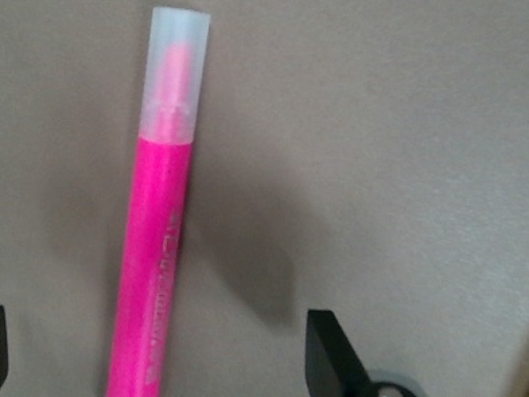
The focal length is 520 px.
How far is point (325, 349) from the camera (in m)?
0.128
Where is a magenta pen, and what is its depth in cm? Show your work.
Pixel: (179, 30)
Endpoints: (126, 226), (180, 233)
Apparent span = √((180 − 126)² + (233 − 226)²) = 54 px
True span ≈ 1.5 cm
Distance from the camera = focal length × true span / apparent span = 520 × 1.5 / 54 = 14.4 cm
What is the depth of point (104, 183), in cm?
15.4
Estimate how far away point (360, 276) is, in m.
0.153
